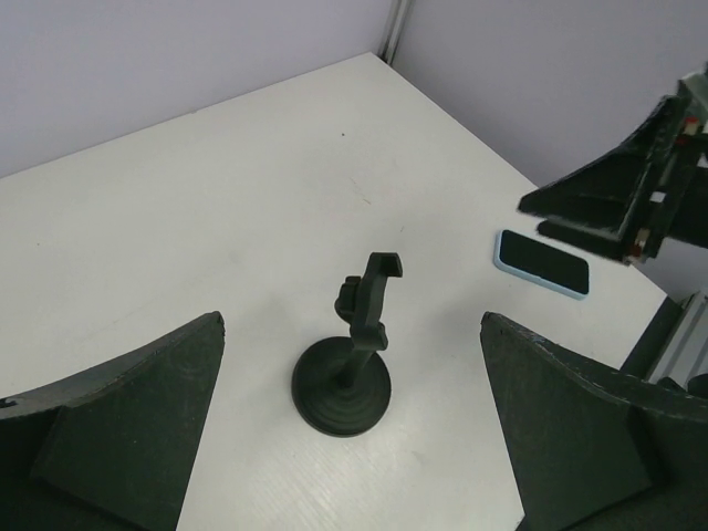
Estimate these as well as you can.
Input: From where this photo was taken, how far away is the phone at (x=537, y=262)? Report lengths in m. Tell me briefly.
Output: The phone at (x=537, y=262) has a depth from the camera of 0.646 m.
